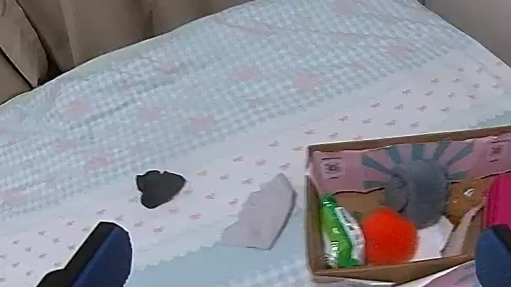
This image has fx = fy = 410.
Tell me the width of the grey knotted ball in the real world. Use cm. Just the number.
8.2
How far does the cardboard box lie from the point of view of this shot (cm)? Just the number.
38.1
Give the depth of the grey knotted ball relative to the camera. Use cm. Just the number.
46.7
